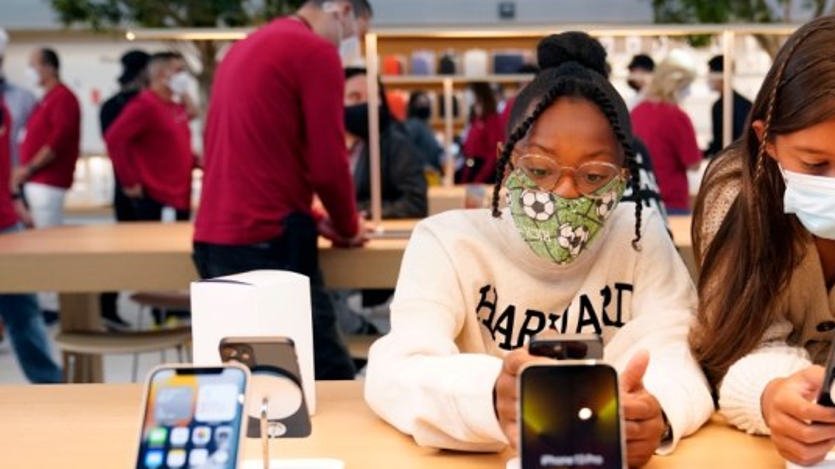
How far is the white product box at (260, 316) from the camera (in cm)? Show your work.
Edges: (308, 278), (309, 413)
True span ≈ 16.8 cm
Span in the image = √((309 - 308)² + (413 - 278)²) = 135 px
Focal length ≈ 1040 px
Distance = focal length × true span / span in the image = 1040 × 16.8 / 135 = 129.4 cm
